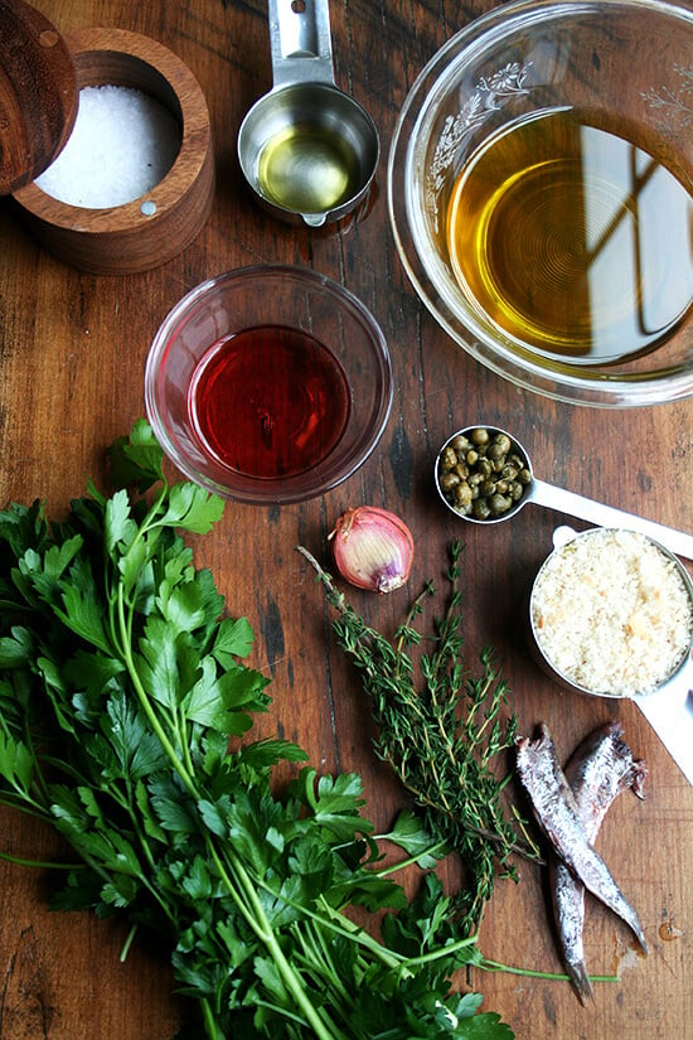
1. For a two-finger grasp, how wide is the anchovy fillet at column 594, row 803 (centimeters)?
1.9cm
2. Longest side of the anchovy fillet at column 594, row 803 — how long (centimeters)?
11.4cm
3. What would you say the width of the wooden salt cellar at column 166, row 199 is (centimeters)?
9.4cm
4. Please give distance of the wooden salt cellar at column 166, row 199 from the anchovy fillet at column 594, row 803. Use centimeters.
29.7cm
